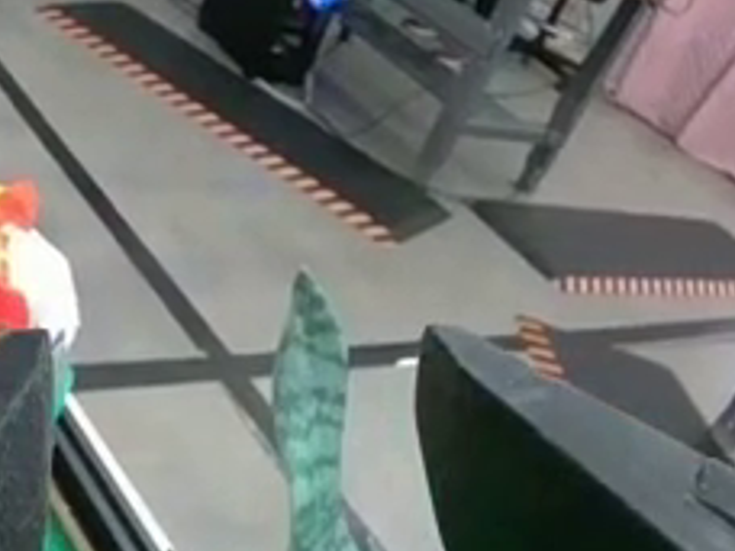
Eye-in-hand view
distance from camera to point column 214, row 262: 250.2 cm
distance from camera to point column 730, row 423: 297.1 cm
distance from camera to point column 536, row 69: 450.5 cm
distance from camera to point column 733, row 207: 473.1 cm
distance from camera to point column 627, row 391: 291.4 cm
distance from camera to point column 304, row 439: 27.9 cm
